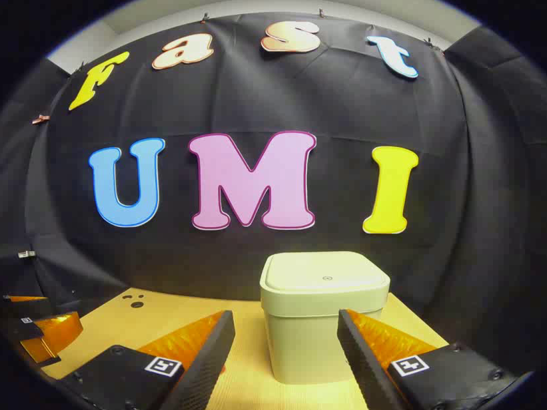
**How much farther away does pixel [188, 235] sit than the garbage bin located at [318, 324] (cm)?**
37.3

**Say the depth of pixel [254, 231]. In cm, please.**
60.3

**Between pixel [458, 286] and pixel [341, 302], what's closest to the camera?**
pixel [341, 302]

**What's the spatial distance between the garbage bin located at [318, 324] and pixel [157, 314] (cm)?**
61.8

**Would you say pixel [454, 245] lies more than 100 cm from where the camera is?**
no

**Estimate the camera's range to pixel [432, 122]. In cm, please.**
50.4

